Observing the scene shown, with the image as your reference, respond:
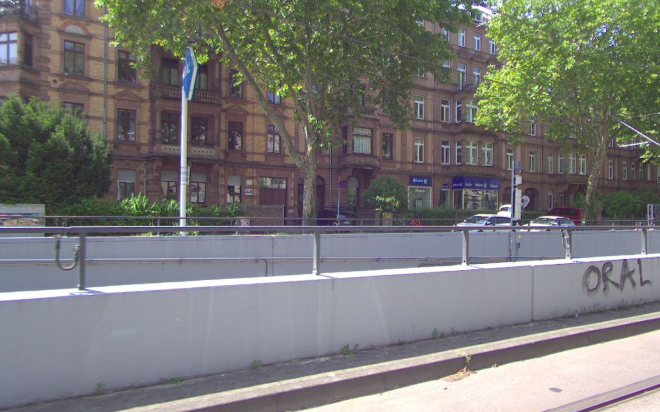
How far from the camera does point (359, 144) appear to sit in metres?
37.2

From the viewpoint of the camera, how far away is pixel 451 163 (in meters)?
43.5

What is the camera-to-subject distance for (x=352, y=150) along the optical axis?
3660 centimetres

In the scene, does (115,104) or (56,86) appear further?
(115,104)

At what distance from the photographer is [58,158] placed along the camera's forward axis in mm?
26986

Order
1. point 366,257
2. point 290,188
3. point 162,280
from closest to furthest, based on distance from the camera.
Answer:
point 162,280 < point 366,257 < point 290,188

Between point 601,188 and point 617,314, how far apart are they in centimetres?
5853

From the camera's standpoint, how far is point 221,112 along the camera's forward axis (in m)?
32.3

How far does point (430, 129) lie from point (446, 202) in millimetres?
9728

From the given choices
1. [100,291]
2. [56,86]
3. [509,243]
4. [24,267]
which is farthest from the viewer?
[56,86]

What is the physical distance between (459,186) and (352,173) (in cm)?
1095

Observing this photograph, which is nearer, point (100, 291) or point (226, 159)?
point (100, 291)

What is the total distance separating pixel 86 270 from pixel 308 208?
41.9 ft

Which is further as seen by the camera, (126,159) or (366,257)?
(126,159)

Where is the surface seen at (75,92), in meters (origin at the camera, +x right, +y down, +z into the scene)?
(-15.17, -6.50, 27.51)

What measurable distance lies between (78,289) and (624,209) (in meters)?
52.9

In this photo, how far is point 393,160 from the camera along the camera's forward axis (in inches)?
1583

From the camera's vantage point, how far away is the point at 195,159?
3067cm

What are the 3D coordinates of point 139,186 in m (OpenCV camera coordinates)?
(-12.16, -1.20, 29.52)

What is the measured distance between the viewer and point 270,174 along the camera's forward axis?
3432 cm

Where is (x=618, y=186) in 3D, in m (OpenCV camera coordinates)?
(31.52, -2.05, 51.58)

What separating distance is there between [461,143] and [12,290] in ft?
127

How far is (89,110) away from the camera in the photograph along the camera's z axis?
27.9 metres
